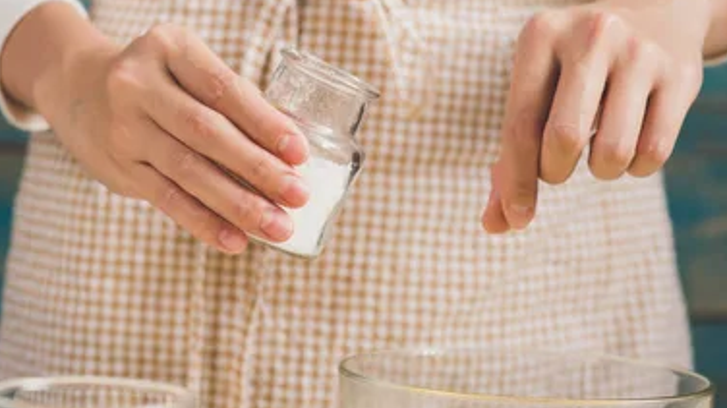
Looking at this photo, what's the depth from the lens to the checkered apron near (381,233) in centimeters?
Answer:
117.3
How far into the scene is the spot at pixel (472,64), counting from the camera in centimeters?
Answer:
116.4
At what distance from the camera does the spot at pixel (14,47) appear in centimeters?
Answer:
116.1
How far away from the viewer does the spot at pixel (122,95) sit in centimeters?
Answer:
102.2
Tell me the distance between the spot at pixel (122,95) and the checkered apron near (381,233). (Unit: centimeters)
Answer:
20.7
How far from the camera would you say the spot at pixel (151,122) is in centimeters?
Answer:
102.4
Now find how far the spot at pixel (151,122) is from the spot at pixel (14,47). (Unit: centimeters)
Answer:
16.3
